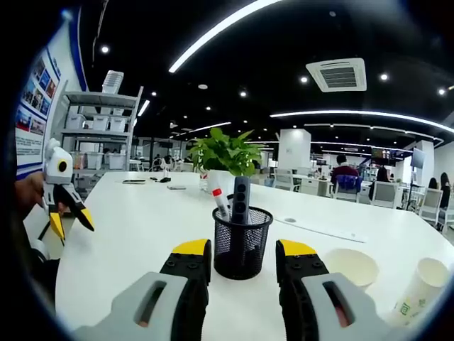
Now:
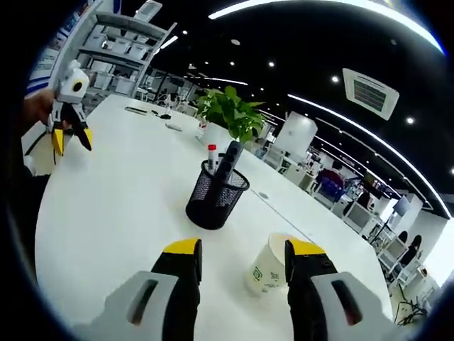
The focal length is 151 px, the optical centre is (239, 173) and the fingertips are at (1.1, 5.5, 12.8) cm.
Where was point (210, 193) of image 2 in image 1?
[234, 241]
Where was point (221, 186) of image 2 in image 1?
[243, 229]
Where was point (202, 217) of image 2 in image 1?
[234, 268]
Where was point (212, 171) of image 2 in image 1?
[227, 217]
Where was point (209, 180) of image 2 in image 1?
[227, 227]
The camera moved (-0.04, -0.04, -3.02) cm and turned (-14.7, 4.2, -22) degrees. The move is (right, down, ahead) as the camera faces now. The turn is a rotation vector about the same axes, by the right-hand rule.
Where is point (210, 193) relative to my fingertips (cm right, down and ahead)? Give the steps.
In image 1: (234, 241)
Lens distortion: small
With the camera's turn undone = (234, 241) rotated by (14.7, -4.2, 22) degrees = (207, 191)
Disparity in x = 207 - 210 = -3 px, too small to triangulate
Estimated depth ≈ 22.9 cm
Right of the camera = (x - centre x) * depth / focal length = (210 - 239) * 22.9 / 151 = -4.4 cm
Down from the camera = (y - centre y) * depth / focal length = (193 - 173) * 22.9 / 151 = 3.0 cm
Offset = (right, down, depth) - fingertips = (-4.4, 3.0, 22.9) - (1.1, 5.5, 12.8) = (-5.5, -2.5, 10.1) cm
Would closing now pinch that exact spot? no
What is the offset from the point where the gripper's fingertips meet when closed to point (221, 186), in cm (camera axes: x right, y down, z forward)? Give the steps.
In image 1: (243, 229)
Lens distortion: small
With the camera's turn undone = (243, 229) rotated by (14.7, -4.2, 22) degrees = (219, 185)
Disparity in x = 219 - 221 = -2 px, too small to triangulate
Estimated depth ≈ 22.2 cm
Right of the camera = (x - centre x) * depth / focal length = (221 - 239) * 22.2 / 151 = -2.6 cm
Down from the camera = (y - centre y) * depth / focal length = (186 - 173) * 22.2 / 151 = 1.9 cm
Offset = (right, down, depth) - fingertips = (-2.6, 1.9, 22.2) - (1.1, 5.5, 12.8) = (-3.7, -3.6, 9.4) cm
Would closing now pinch that exact spot? no
